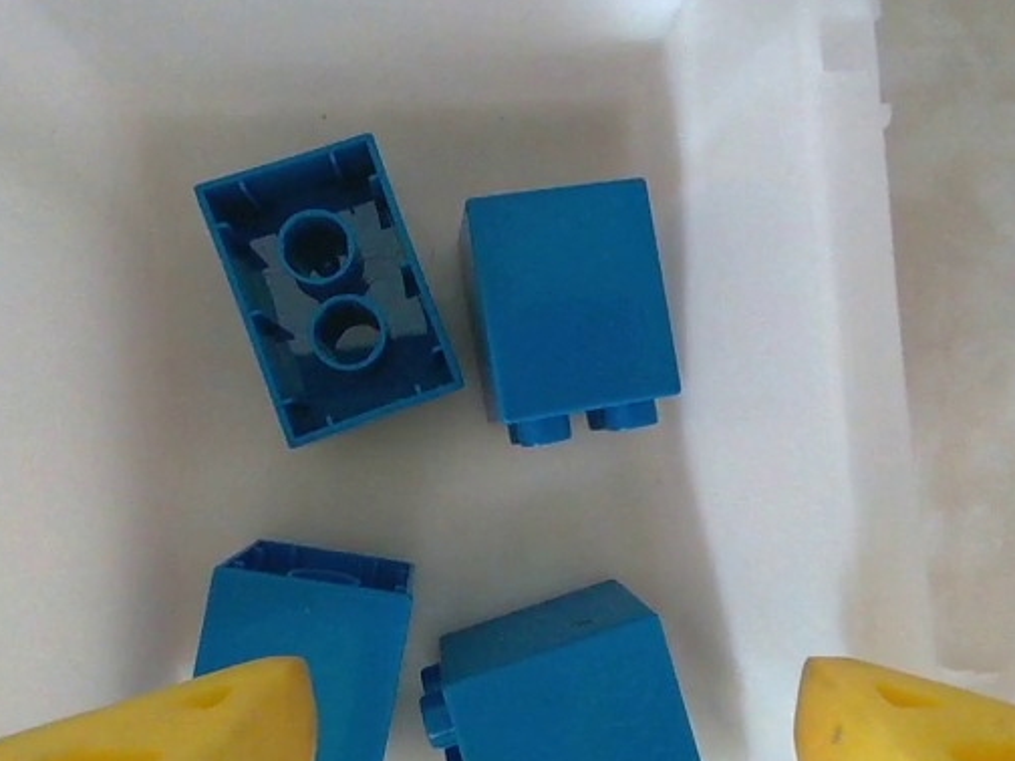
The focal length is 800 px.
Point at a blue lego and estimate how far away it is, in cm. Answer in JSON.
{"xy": [554, 711], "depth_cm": 13.2}
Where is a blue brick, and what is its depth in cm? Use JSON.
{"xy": [562, 260], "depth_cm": 13.4}
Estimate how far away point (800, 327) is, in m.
0.102
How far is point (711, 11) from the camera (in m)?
0.117
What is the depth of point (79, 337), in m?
0.122
